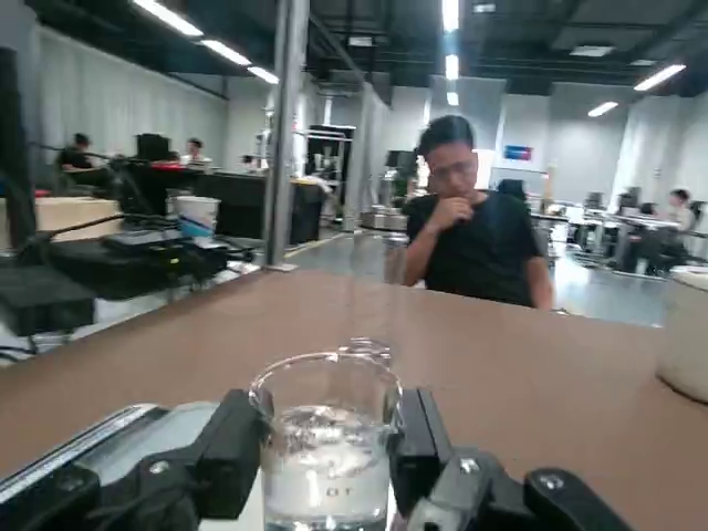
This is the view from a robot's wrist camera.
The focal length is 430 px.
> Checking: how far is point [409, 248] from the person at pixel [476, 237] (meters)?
0.22
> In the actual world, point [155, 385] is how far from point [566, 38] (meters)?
7.09
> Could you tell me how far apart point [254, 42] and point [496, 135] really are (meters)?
3.75
